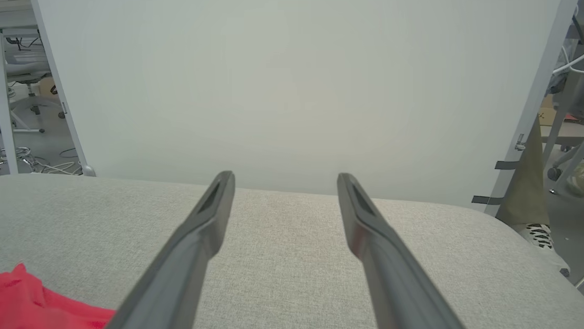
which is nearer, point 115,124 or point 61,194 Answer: Point 61,194.
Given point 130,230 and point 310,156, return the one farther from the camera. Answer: Point 310,156.
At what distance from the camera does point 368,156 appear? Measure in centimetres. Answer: 63.5 cm.
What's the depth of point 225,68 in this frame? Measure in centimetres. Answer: 60.0 cm.
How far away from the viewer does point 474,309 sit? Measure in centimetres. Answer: 27.7 cm.
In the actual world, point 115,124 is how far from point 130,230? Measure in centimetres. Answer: 51.9 cm.
